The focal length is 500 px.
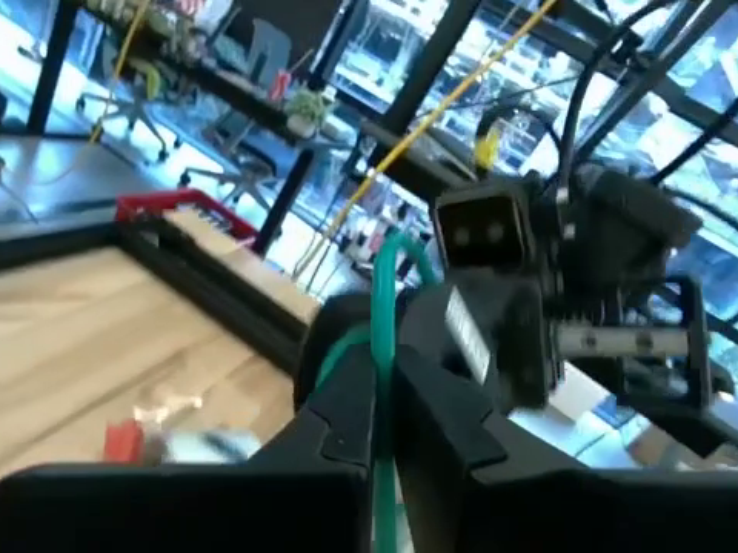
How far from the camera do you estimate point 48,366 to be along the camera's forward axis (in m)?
0.326

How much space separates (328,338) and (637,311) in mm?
149

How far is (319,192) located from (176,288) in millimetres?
2769

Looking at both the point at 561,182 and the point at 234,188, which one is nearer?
the point at 561,182

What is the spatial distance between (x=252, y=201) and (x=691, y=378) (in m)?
2.879

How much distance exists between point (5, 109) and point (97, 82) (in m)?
0.886

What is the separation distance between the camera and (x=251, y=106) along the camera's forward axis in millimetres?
1722

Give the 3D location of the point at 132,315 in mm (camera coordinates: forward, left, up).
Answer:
(419, 207, -34)

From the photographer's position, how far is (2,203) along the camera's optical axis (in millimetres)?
1857

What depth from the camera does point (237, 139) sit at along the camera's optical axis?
9.121 feet

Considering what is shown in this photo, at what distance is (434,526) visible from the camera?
71mm

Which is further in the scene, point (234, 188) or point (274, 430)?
point (234, 188)

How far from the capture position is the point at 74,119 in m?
2.856

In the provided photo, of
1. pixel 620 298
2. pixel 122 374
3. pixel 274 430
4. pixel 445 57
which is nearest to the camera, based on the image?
pixel 620 298

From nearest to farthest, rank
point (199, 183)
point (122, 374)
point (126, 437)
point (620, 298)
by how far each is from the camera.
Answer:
point (620, 298) → point (126, 437) → point (122, 374) → point (199, 183)

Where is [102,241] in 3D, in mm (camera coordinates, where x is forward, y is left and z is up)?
(475, 267, 35)

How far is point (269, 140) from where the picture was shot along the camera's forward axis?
2.816 m

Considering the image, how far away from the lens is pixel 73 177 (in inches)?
91.90

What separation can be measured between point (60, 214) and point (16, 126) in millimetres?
793

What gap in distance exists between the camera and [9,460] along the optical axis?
0.854 ft

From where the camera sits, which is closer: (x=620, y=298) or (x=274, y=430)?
(x=620, y=298)

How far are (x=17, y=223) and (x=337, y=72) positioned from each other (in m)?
2.126

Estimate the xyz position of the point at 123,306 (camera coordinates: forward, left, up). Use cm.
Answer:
(42.2, 21.8, -2.7)
